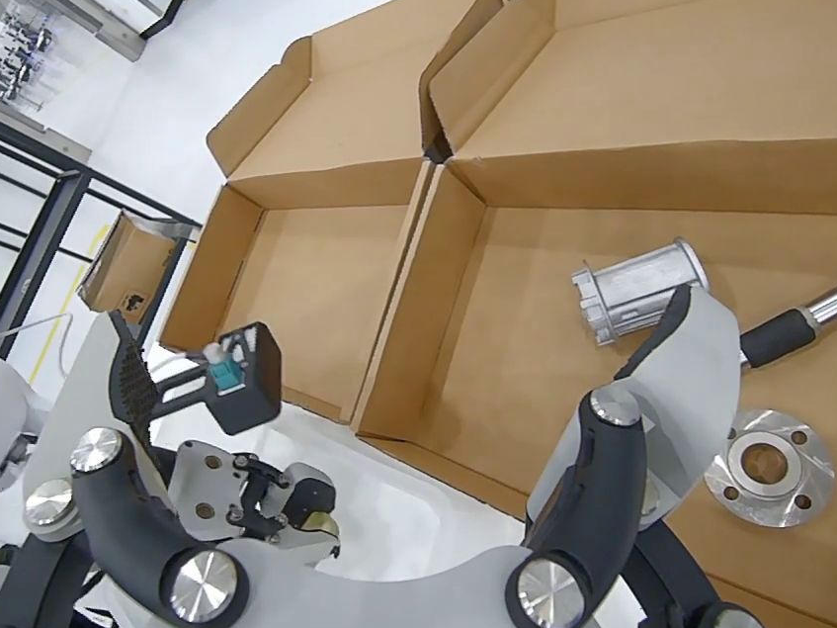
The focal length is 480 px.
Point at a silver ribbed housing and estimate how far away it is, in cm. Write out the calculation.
Location: (637, 289)
Opposite edges: (582, 312), (700, 261)
Apparent span = sqrt((700 - 582)^2 + (312 - 261)^2) = 129 px
Physical span ≈ 6.7 cm
Distance = focal length * physical span / apparent span = 480 * 6.7 / 129 = 24.9 cm
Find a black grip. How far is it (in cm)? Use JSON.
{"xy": [780, 337], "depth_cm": 23.2}
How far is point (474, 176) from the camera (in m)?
0.365
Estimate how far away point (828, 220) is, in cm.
24.7
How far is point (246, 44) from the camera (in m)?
2.703
